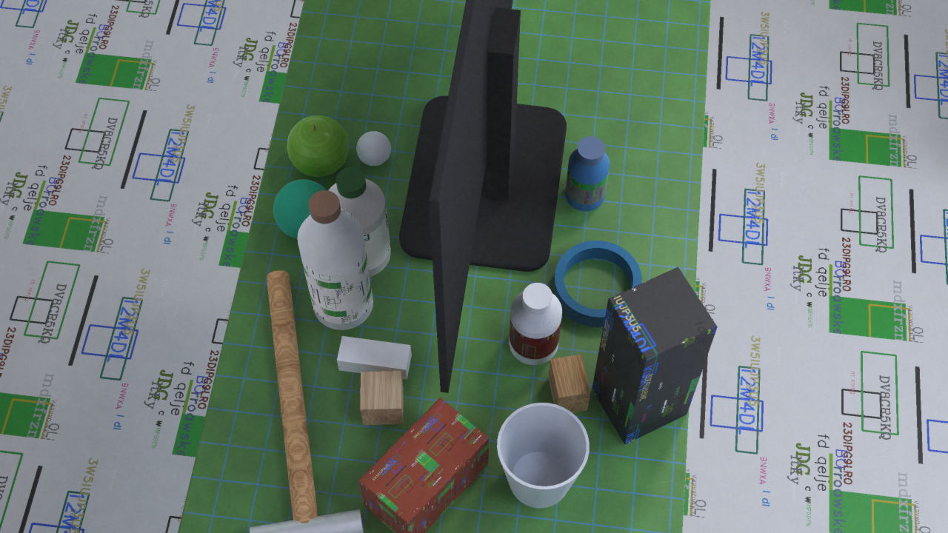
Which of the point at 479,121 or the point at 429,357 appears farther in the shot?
the point at 429,357

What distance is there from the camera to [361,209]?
1.40 metres

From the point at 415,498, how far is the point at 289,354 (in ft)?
0.75

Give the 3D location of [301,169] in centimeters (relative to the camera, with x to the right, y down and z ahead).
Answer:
(-19.6, -11.0, 153.7)

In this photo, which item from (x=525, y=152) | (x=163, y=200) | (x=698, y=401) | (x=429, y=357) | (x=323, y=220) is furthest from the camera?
(x=163, y=200)

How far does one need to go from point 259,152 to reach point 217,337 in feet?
1.31

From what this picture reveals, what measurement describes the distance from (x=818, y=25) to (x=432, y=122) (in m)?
1.43

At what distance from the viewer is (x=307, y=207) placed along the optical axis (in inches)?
58.09

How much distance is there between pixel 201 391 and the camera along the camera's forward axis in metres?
2.38

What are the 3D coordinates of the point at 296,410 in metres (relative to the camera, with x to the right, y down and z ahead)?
(-0.183, 0.149, 1.402)

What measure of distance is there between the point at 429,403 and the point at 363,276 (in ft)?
0.50

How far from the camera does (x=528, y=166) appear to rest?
5.126ft

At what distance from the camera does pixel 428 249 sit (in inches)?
59.45

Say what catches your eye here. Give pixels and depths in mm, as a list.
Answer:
- bottle (335, 263): 1345 mm
- block (373, 356): 1430 mm

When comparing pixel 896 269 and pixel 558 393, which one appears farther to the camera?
pixel 896 269

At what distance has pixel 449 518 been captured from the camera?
4.499 feet

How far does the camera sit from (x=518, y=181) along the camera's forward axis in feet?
5.09

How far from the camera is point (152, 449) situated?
2326mm
